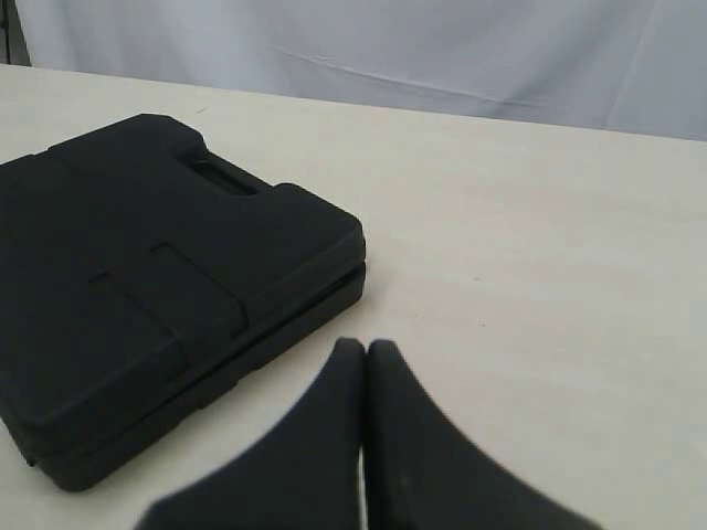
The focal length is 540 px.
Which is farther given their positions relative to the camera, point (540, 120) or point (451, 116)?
point (540, 120)

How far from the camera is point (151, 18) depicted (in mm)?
1013

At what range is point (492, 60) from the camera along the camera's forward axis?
0.946m

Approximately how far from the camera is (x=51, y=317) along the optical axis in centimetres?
29.0

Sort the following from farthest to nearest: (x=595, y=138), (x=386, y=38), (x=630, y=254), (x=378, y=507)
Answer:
(x=386, y=38) > (x=595, y=138) > (x=630, y=254) > (x=378, y=507)

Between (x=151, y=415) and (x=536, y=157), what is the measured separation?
441 millimetres

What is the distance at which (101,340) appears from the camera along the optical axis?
27.7cm

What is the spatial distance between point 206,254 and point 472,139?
14.30 inches

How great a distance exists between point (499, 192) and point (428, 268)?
138 mm

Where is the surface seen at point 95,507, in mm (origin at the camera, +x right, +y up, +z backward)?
(-125, -128, -267)

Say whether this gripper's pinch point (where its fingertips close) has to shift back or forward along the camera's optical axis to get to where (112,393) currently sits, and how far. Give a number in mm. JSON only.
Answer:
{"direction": "forward", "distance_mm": 139}

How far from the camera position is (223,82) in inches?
42.03

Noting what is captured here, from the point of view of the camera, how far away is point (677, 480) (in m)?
0.276

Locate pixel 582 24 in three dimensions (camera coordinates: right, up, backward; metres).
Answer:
(0.361, 0.342, -0.863)

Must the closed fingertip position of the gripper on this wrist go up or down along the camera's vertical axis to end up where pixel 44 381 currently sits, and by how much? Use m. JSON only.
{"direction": "down", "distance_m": 0.031}

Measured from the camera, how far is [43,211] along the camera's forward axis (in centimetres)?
37.1

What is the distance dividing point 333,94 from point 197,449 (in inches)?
33.78

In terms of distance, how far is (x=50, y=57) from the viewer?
42.98 inches

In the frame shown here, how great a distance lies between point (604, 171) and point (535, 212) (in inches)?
4.56

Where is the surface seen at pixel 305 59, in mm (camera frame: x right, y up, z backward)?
(-88, 343, -1022)

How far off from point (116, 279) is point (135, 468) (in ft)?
0.337

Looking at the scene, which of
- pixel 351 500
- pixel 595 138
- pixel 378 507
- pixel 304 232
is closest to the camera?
pixel 351 500

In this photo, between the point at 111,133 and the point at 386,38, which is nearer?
the point at 111,133

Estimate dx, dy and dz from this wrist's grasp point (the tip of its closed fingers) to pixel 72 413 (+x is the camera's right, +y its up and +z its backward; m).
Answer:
(-0.128, -0.043, -0.128)

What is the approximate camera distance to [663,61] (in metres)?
0.831

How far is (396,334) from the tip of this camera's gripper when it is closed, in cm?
23.9

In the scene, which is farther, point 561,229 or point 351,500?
point 561,229
